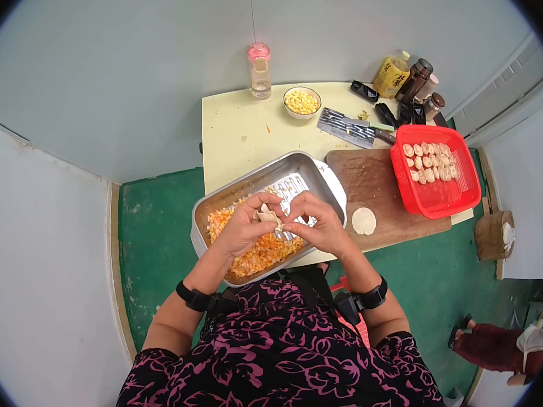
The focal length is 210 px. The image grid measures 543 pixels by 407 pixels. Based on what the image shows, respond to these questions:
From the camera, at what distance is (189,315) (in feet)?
0.970

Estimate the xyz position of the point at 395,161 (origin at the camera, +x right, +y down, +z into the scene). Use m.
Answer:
(0.367, -0.125, 0.531)

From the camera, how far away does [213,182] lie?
57.8cm

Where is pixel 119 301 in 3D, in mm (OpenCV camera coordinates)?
(-1045, 678, 1035)

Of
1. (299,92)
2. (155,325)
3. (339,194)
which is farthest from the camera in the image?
(299,92)

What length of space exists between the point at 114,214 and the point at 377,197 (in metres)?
1.508

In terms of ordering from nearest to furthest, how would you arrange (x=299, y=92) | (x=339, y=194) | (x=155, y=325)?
(x=155, y=325) → (x=339, y=194) → (x=299, y=92)

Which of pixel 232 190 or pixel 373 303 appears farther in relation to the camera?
pixel 232 190

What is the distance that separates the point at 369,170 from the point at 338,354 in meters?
0.505

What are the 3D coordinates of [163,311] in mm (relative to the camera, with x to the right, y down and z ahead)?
(-186, 188, 291)

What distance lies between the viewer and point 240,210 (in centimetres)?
31.9

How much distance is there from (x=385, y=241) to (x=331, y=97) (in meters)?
0.505

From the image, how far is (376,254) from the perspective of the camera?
123.1cm

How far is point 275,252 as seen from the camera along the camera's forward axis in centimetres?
51.3

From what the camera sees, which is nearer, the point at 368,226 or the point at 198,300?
the point at 198,300

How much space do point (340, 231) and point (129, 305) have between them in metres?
1.550

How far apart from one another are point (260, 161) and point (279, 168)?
0.069 metres

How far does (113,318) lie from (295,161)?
1.476 meters

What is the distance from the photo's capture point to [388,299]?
300 mm

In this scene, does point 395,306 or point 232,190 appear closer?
point 395,306

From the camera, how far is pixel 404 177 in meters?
0.484

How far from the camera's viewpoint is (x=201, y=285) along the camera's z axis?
314 mm

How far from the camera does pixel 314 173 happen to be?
543mm
